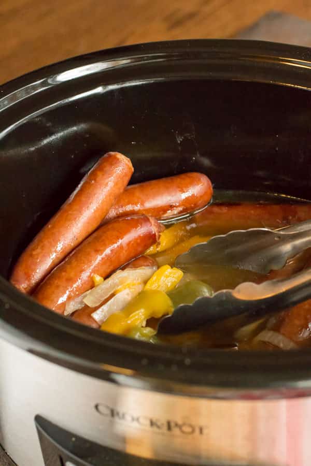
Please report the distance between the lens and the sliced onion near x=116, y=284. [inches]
28.7
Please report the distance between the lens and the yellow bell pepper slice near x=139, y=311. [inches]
27.4
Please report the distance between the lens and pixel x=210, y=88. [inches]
30.4
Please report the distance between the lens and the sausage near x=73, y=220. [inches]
29.3
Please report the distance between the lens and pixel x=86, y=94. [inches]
29.6
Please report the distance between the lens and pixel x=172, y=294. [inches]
28.2
